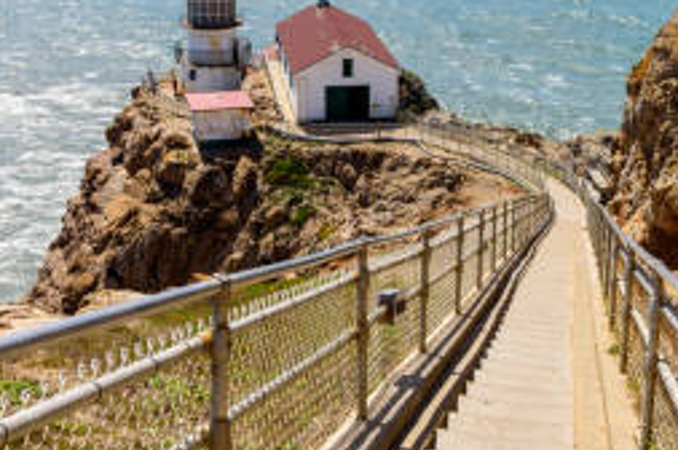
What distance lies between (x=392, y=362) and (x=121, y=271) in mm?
28151

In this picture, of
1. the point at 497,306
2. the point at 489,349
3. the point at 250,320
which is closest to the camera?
the point at 250,320

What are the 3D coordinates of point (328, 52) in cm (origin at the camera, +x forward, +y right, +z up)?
(4245, -45, 709)

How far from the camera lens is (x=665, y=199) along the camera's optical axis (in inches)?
541

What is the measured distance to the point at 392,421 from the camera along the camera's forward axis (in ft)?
22.8

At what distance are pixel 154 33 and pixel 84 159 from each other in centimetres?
2583

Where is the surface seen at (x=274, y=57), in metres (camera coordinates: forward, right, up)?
(52.90, -3.30, 8.57)

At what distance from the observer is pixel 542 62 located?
6948 cm

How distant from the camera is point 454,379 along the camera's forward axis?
8.93 m

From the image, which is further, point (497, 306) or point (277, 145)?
point (277, 145)

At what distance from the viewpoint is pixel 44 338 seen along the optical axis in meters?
3.18

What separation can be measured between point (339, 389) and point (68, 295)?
1181 inches

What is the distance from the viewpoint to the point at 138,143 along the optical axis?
134ft

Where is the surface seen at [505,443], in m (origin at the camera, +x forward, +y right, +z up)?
(7.17, 1.13, -1.49)

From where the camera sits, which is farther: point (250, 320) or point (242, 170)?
point (242, 170)

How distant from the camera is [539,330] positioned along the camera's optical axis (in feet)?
40.7

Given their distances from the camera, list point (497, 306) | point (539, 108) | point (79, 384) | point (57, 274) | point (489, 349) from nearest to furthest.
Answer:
point (79, 384) < point (489, 349) < point (497, 306) < point (57, 274) < point (539, 108)

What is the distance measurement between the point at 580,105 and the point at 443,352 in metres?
53.7

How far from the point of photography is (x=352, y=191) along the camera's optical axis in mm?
38776

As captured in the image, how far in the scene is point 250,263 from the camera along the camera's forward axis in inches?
1410

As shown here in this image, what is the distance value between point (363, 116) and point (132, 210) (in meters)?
11.5

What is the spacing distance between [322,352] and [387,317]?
1.32 meters
